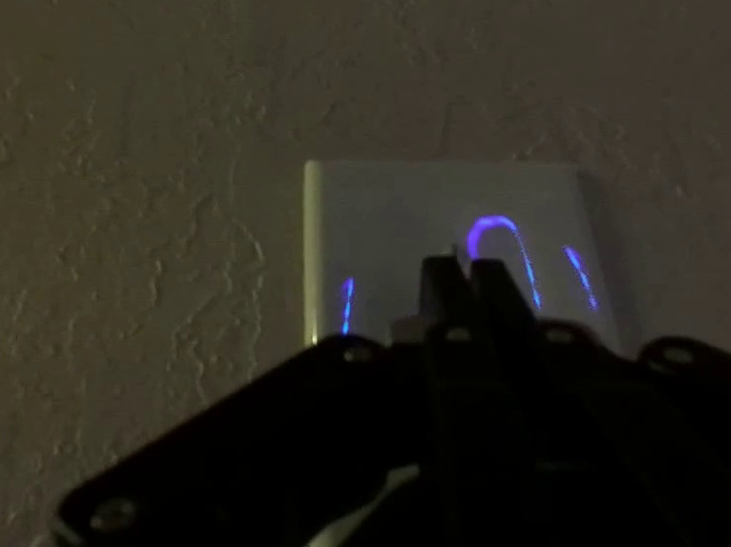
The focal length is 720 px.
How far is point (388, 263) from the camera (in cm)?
20.0
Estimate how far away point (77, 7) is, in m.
0.24
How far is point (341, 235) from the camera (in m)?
0.20
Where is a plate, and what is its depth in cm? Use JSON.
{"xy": [381, 215], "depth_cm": 20.6}
